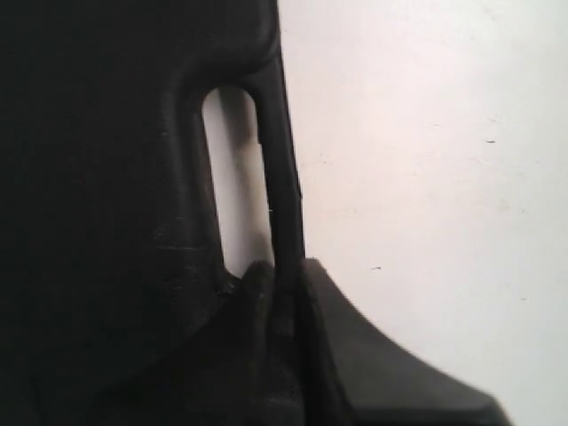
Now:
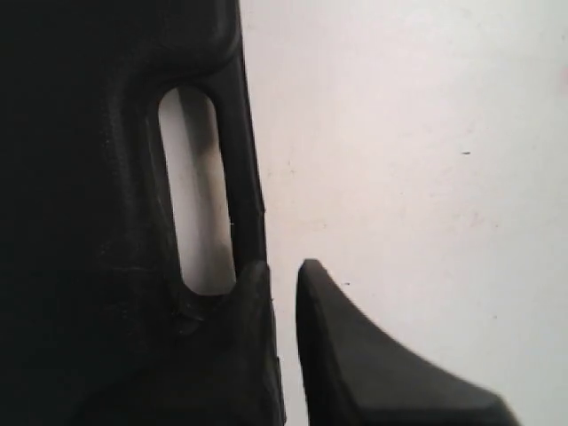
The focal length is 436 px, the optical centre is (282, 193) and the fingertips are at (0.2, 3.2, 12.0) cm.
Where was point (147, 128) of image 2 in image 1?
[196, 123]
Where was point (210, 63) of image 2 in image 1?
[253, 63]
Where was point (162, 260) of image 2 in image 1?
[209, 242]
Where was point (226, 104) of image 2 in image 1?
[266, 100]
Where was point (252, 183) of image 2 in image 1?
[290, 173]
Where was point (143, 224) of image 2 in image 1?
[194, 207]
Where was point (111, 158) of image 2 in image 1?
[166, 149]
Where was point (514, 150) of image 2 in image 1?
[536, 139]
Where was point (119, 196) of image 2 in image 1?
[173, 183]
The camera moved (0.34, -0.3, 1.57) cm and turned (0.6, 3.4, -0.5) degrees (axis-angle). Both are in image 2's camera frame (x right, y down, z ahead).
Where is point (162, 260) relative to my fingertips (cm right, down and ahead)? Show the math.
Same point in image 1: (209, 242)
Lens distortion: small
With the camera's turn undone = (209, 242) rotated by (-0.6, -3.4, 0.5) degrees = (182, 246)
Disparity in x = 182 - 162 = 20 px
Pixels from centre = 182 - 282 = -100 px
Depth = (focal length * move right - pixels from centre * move ahead) / disparity = (436 * 0.34 - (-100) * 1.57) / 20 = (148.24 - (-157)) / 20 = 305.24 / 20 = 15.3 cm
Right of the camera = (x - centre x) * depth / focal length = (162 - 282) * 15.3 / 436 = -4.2 cm
Down from the camera = (y - centre y) * depth / focal length = (260 - 193) * 15.3 / 436 = 2.4 cm
Offset = (right, down, depth) - fingertips = (-4.2, 2.4, 15.3) - (0.2, 3.2, 12.0) = (-4.4, -0.8, 3.3) cm
If I closed now, would that point be between the fingertips? no
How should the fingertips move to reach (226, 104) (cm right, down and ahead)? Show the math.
Same point in image 1: (266, 100)
Lens distortion: small
With the camera's turn undone = (266, 100) rotated by (-0.6, -3.4, 0.5) degrees = (241, 104)
Disparity in x = 241 - 226 = 15 px
Pixels from centre = 241 - 282 = -41 px
Depth = (focal length * move right - pixels from centre * move ahead) / disparity = (436 * 0.34 - (-41) * 1.57) / 15 = (148.24 - (-64.37)) / 15 = 212.61 / 15 = 14.2 cm
Right of the camera = (x - centre x) * depth / focal length = (226 - 282) * 14.2 / 436 = -1.8 cm
Down from the camera = (y - centre y) * depth / focal length = (104 - 193) * 14.2 / 436 = -2.9 cm
Offset = (right, down, depth) - fingertips = (-1.8, -2.9, 14.2) - (0.2, 3.2, 12.0) = (-2.0, -6.1, 2.2) cm
If I closed now, would that point be between the fingertips? no
